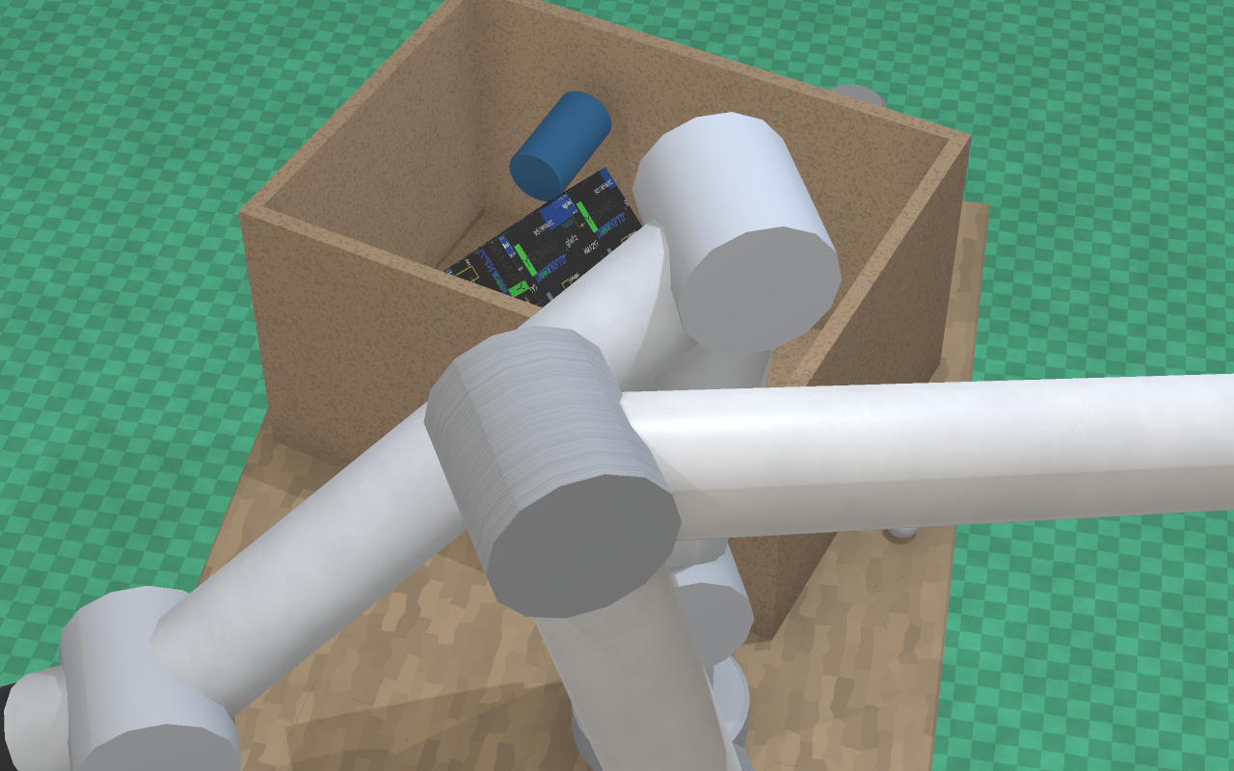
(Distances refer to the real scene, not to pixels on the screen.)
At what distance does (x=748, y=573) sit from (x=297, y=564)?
40.8 cm

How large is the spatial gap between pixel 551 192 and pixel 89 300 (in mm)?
1336

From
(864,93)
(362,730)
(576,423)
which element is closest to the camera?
(576,423)

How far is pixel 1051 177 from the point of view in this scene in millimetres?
3011

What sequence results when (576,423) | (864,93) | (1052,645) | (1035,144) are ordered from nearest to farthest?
(576,423) < (864,93) < (1052,645) < (1035,144)

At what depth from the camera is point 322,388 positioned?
1.610 meters

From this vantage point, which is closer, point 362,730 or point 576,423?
point 576,423

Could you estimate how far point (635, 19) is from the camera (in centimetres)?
325.7

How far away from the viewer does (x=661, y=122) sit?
1.698 meters

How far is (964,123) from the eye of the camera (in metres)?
3.090

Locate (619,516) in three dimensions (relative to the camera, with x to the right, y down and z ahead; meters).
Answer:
(0.001, 0.055, 0.977)

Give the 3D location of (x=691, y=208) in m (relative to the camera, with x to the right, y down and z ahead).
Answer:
(0.038, -0.090, 1.173)

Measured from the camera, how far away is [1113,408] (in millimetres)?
1089

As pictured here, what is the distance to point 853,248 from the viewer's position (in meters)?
1.687

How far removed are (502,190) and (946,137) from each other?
0.402 metres

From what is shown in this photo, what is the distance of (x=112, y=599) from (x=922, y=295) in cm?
63.7

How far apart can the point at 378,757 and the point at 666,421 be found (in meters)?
0.553

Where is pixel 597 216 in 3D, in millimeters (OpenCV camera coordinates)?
(-14, -123, 1672)

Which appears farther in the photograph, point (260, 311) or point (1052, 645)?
point (1052, 645)

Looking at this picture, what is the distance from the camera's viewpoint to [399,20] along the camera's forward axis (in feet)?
10.681

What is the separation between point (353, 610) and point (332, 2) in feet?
7.203

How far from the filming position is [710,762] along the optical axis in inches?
45.81
